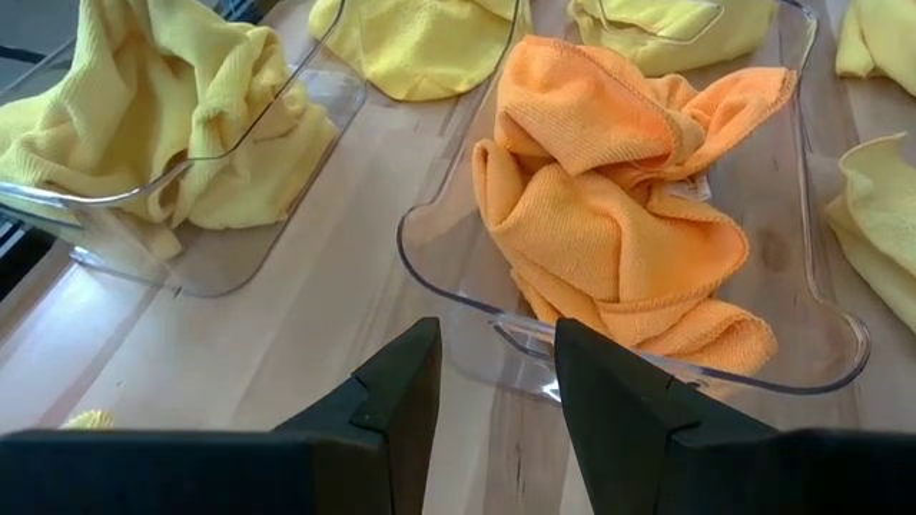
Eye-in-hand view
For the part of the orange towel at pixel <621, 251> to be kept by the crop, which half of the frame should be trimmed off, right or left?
left

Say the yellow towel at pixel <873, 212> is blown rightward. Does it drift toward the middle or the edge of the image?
the edge

